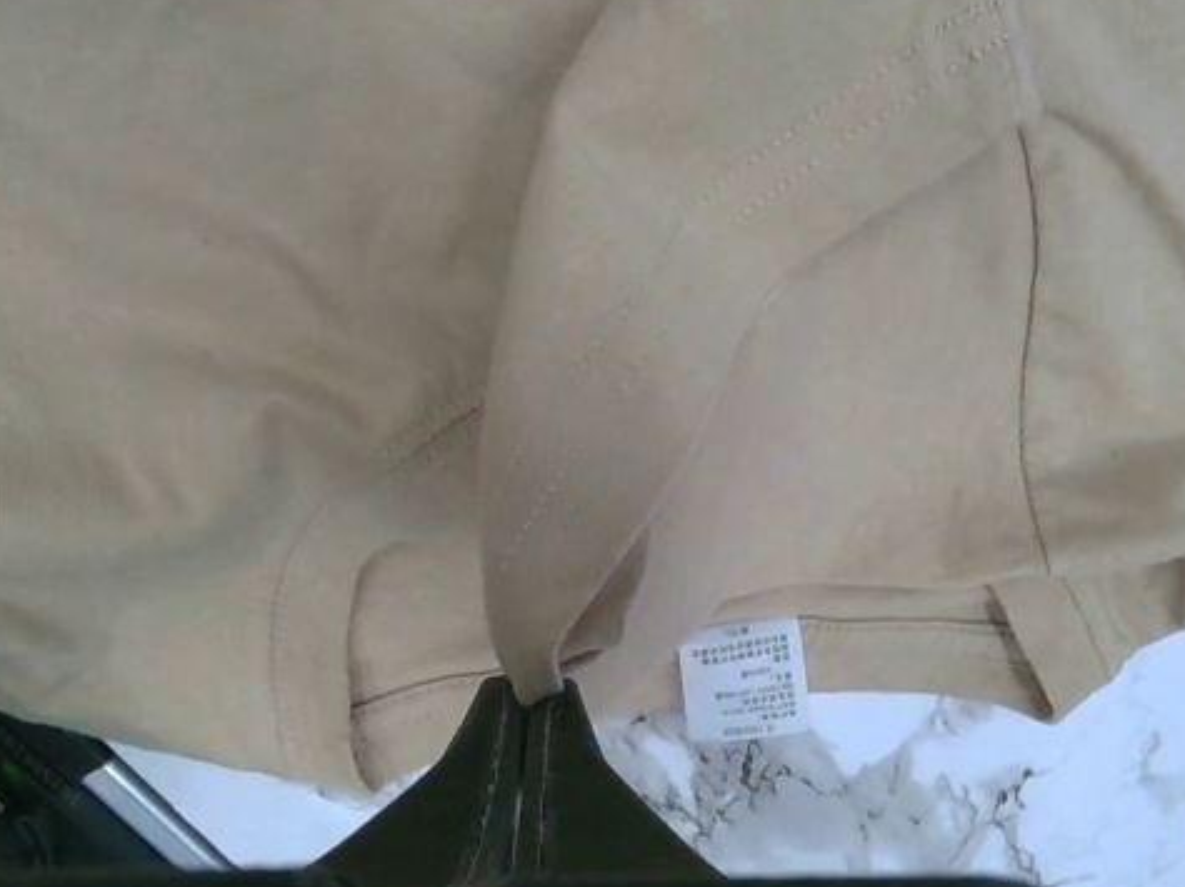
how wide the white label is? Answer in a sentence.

I'd estimate 32 mm.

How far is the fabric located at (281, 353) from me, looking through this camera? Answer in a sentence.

It's 200 mm away.

